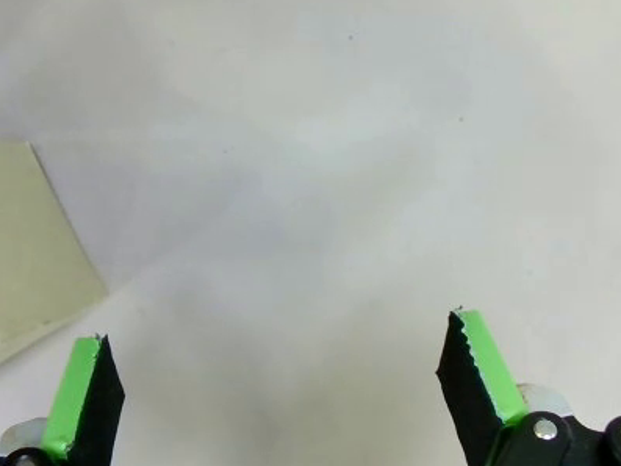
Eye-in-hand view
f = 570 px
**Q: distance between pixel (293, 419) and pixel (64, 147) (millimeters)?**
161 mm

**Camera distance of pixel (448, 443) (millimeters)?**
236 mm

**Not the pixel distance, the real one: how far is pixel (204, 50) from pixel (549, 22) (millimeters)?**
160 mm

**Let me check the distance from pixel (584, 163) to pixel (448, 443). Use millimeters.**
137 mm

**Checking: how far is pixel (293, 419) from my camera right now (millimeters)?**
239 mm

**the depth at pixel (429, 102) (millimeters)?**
237 mm

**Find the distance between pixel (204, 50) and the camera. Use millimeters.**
240 mm

